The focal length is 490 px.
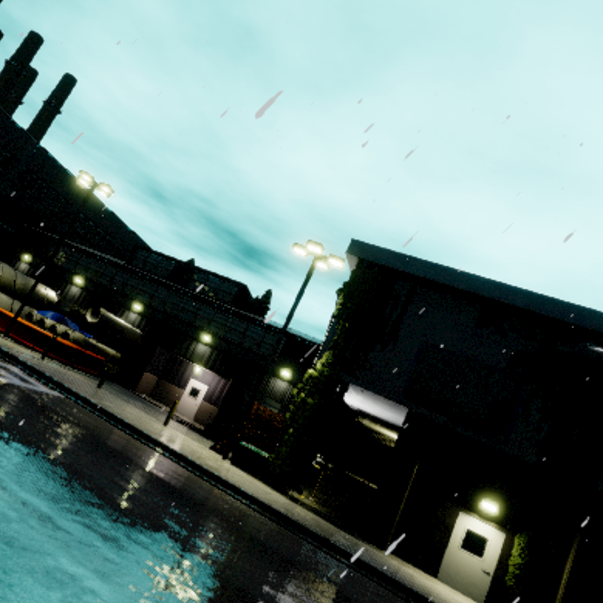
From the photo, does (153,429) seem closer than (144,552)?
No

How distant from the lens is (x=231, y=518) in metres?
12.3

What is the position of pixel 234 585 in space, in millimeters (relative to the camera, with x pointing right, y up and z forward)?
(-1130, -4521, 8022)

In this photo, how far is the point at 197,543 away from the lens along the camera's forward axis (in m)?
9.05

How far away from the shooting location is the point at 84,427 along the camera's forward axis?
1377 cm

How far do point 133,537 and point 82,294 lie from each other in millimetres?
31693

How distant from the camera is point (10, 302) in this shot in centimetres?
2934

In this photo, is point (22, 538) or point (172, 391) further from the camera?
point (172, 391)

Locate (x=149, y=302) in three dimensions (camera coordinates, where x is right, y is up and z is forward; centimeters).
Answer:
(-1113, -7, 3454)

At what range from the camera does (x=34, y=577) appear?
16.5 feet

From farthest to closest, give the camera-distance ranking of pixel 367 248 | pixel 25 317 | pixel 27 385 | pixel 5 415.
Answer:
pixel 25 317 > pixel 367 248 > pixel 27 385 > pixel 5 415

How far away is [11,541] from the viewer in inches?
215

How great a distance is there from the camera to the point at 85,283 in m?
36.0

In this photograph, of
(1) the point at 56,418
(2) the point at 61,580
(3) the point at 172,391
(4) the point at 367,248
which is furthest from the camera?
(3) the point at 172,391

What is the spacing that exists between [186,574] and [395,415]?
17.2 metres

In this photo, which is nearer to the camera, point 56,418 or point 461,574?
point 56,418

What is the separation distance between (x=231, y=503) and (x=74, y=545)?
8.31m

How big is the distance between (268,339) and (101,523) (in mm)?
24483

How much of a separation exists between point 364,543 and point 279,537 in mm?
5721

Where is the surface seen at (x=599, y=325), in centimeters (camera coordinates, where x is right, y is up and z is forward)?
(1011, -79, 1882)

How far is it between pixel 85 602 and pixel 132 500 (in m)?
4.52

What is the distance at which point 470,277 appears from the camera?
66.3 feet

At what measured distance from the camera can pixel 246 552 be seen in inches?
400
